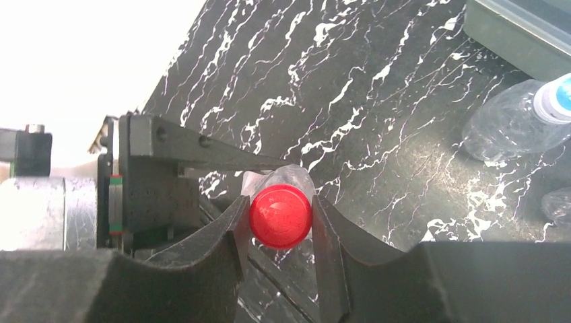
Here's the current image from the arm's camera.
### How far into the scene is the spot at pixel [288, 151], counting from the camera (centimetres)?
48.6 centimetres

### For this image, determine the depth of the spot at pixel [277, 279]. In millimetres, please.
479 millimetres

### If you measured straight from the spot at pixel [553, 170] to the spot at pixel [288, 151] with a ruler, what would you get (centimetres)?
35.0 centimetres

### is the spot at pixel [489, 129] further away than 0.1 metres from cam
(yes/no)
yes

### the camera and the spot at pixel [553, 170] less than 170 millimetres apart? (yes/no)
no

